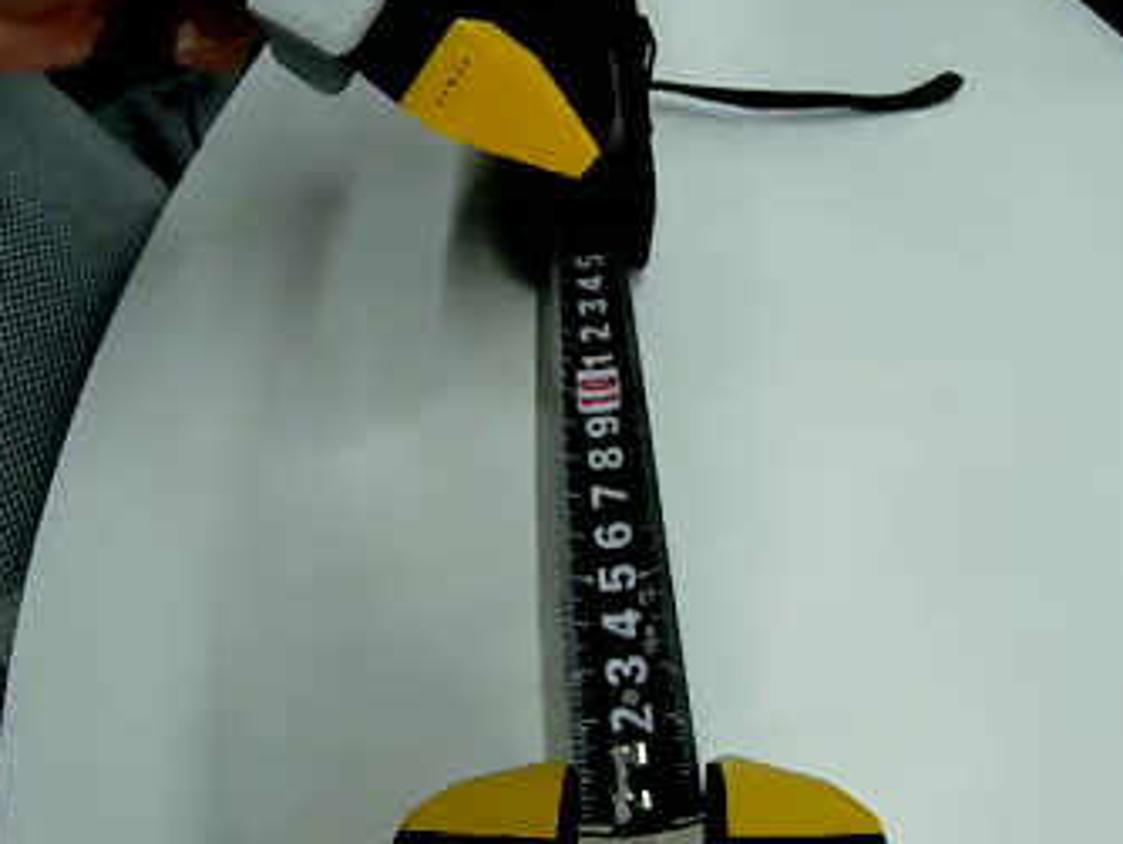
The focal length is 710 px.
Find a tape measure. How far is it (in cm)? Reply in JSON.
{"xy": [630, 727], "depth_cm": 11.7}
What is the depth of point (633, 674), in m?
0.124
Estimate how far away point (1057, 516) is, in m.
0.170
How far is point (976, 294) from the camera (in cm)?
21.4
